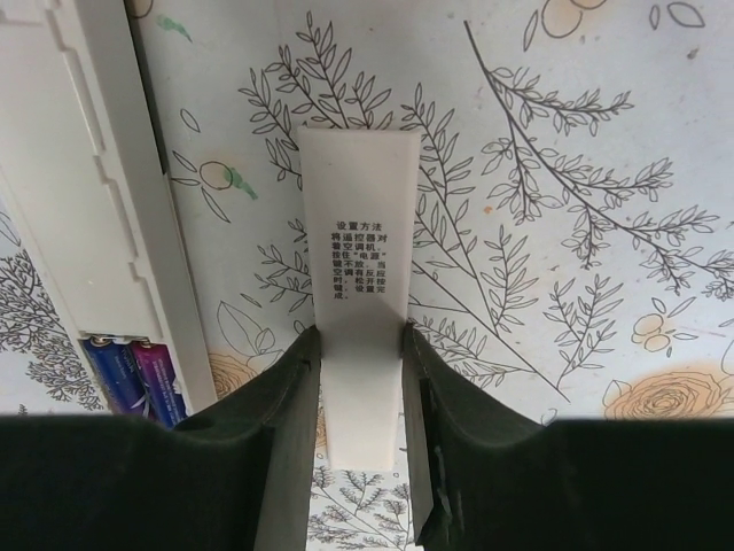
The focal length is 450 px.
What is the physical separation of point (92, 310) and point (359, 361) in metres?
0.079

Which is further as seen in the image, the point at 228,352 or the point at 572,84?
the point at 228,352

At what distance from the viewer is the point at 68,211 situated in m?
0.096

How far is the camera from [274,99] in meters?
0.104

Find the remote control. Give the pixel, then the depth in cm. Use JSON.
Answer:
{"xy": [103, 207], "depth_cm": 9.5}

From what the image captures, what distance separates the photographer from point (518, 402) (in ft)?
0.566

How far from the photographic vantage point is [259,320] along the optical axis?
0.148 m

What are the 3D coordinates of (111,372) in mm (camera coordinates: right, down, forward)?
(-73, 26, 128)

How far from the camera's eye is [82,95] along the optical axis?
8.1 cm

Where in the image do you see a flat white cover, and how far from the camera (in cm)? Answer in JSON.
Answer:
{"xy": [356, 230], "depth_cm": 12.0}

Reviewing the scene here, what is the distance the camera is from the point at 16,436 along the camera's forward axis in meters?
0.033

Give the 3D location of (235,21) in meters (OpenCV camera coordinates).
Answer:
(-0.028, -0.054, 0.094)

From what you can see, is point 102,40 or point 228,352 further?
point 228,352

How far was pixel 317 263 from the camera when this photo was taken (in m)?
0.127

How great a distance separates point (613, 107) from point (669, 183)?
0.028 m

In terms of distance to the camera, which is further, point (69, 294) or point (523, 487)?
point (69, 294)

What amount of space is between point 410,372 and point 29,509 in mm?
81

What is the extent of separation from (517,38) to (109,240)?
0.327 feet

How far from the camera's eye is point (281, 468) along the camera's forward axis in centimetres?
6.9
